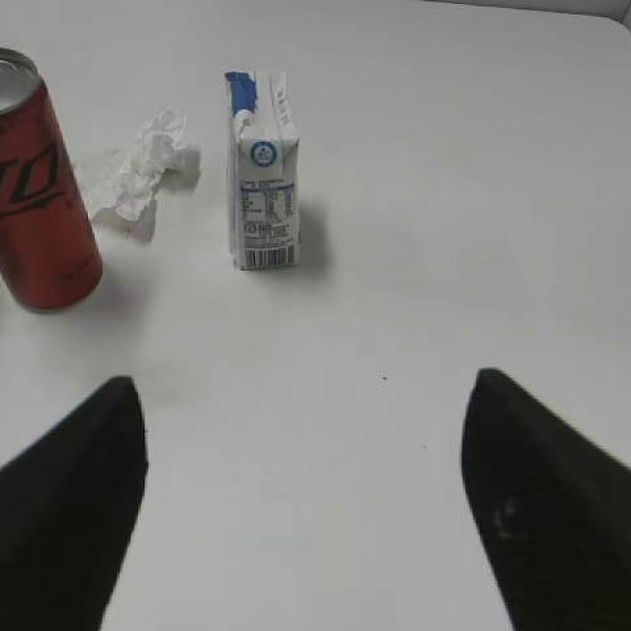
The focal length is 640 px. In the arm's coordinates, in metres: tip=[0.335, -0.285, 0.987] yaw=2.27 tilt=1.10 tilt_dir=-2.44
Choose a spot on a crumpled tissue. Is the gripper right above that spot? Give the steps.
Crumpled tissue: pixel (136, 163)
Where the gripper would land: below the image
Gap right in the image ≈ -0.110 m
Gap up in the image ≈ 0.287 m
Image right, in the arm's axes = (cos(yaw), sin(yaw)) = (cos(2.27), sin(2.27)) = (-0.644, 0.765)
Image up, in the arm's axes = (-sin(yaw), cos(yaw)) = (-0.765, -0.644)
Move = gap right × image right + gap up × image up = -0.110 × (-0.644, 0.765) + 0.287 × (-0.765, -0.644) = (-0.149, -0.269) m
New position = tip + move = (0.335, -0.285) + (-0.149, -0.269) = (0.186, -0.554) m
Distance to move = √((-0.149)² + (-0.269)²) = 0.308 m
Lined up (within 0.02 m)? 0.308 ≥ 0.02, so no
